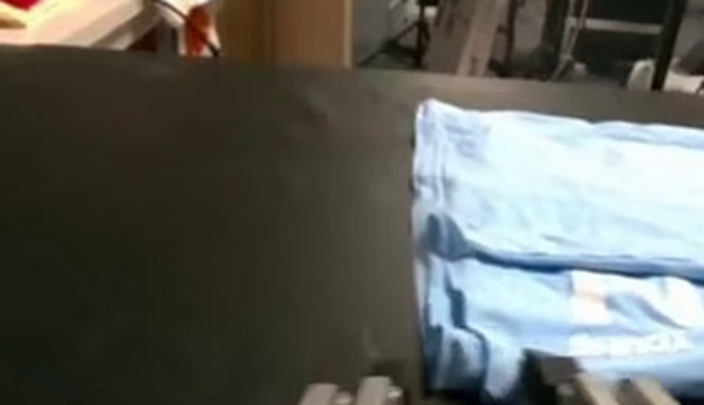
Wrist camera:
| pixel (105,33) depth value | 704 mm |
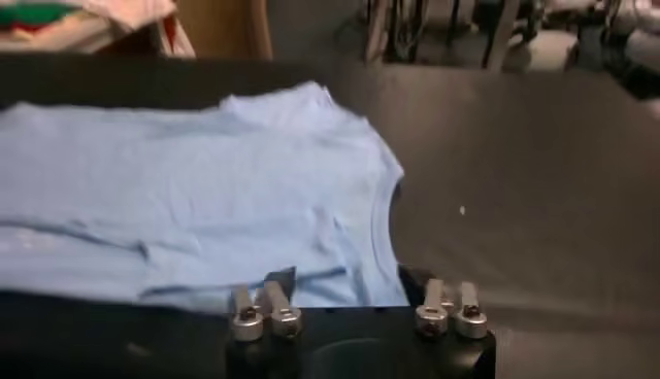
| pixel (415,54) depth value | 2087 mm |
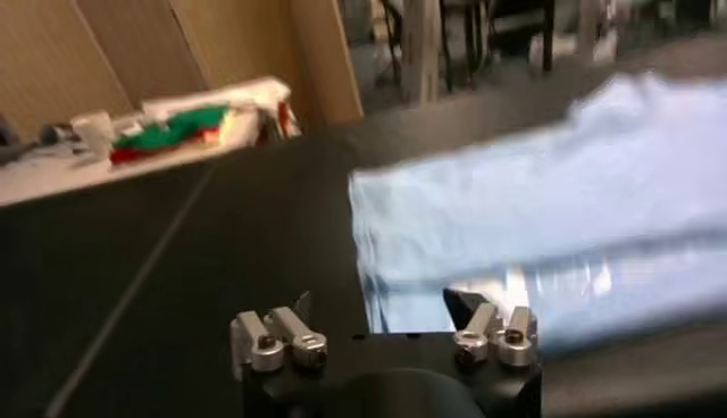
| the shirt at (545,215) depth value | 356 mm |
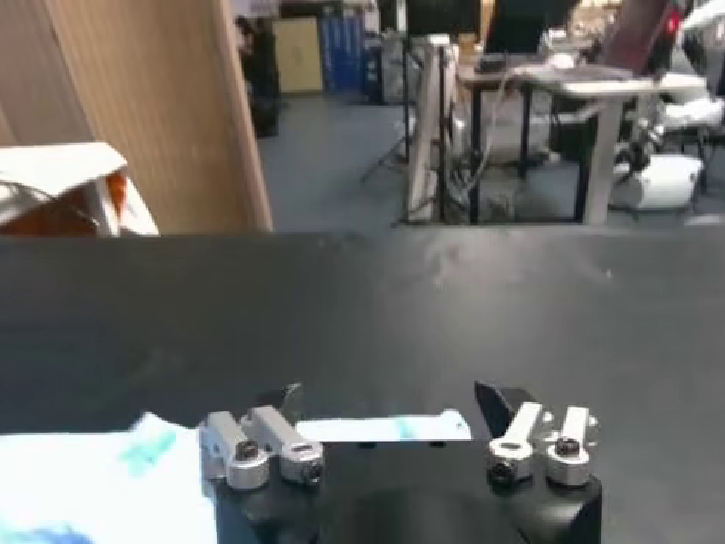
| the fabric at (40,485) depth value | 268 mm |
